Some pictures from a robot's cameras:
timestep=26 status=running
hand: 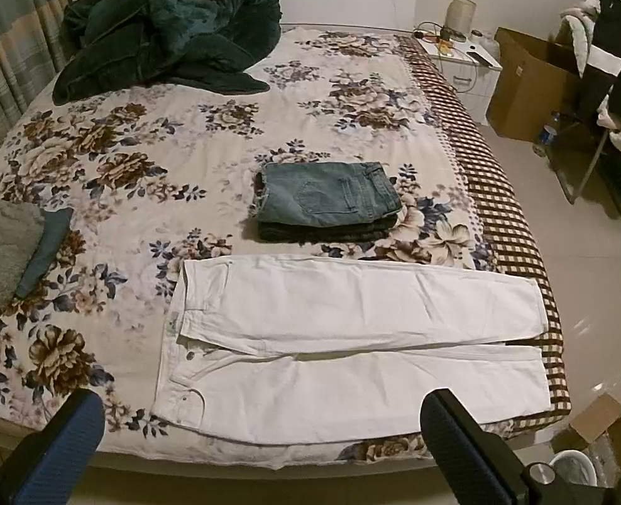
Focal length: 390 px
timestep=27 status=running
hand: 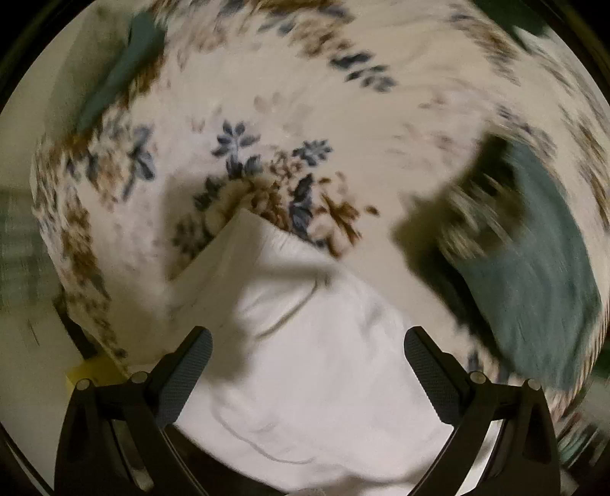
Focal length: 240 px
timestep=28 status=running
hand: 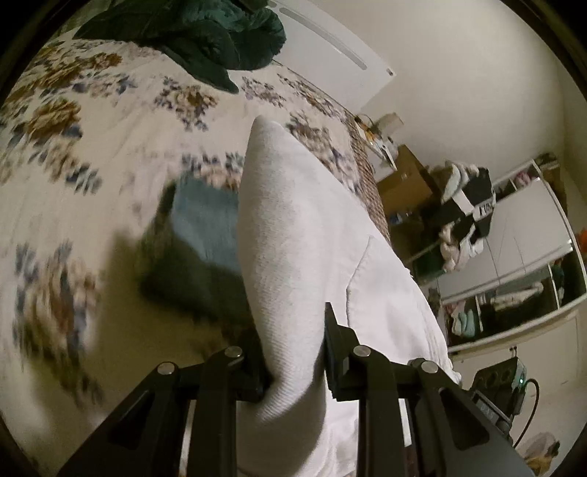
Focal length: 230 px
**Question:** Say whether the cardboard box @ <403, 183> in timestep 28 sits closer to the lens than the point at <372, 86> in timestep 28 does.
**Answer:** no

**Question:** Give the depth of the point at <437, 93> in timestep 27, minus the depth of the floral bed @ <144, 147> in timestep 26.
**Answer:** -951 mm

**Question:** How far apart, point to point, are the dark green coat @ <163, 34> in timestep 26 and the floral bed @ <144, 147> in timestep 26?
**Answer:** 519 mm

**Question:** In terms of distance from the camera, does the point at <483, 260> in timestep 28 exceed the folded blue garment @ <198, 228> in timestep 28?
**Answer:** yes

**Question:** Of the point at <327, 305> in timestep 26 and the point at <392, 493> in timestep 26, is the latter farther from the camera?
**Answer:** yes

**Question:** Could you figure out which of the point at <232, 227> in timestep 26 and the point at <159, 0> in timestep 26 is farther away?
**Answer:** the point at <159, 0> in timestep 26

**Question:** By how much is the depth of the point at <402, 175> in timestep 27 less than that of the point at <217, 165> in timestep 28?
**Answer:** 277 mm

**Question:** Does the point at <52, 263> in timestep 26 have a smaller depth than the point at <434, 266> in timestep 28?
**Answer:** yes

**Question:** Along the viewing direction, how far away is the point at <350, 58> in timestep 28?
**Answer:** 1108 mm

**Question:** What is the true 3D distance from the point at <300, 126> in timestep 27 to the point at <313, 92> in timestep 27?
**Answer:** 52 mm

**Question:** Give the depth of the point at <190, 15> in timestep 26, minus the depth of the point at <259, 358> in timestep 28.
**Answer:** 1273 mm

